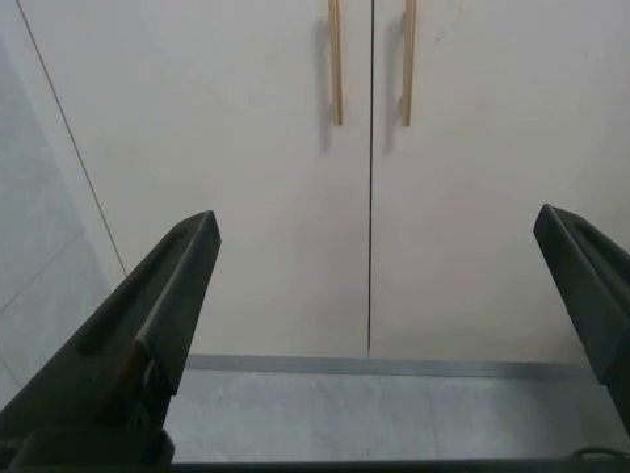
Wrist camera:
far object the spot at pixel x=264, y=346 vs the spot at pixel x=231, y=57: the spot at pixel x=264, y=346
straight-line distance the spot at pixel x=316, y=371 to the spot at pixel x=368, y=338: 169 mm
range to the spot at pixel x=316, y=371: 859 mm
